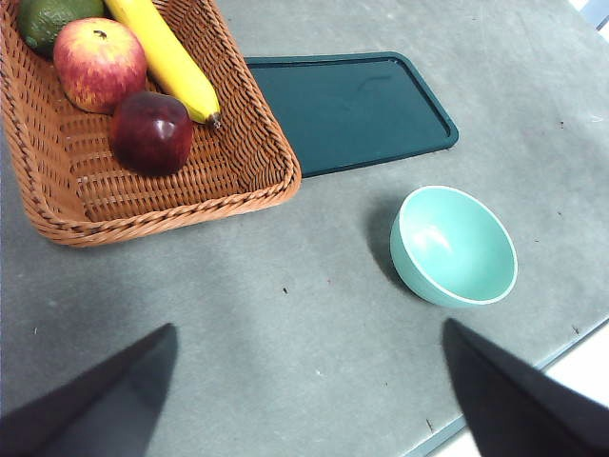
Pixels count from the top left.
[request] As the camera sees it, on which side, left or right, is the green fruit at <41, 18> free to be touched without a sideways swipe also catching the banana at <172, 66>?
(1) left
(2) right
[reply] (1)
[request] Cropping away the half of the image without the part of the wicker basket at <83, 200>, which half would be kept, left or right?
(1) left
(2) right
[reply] (1)
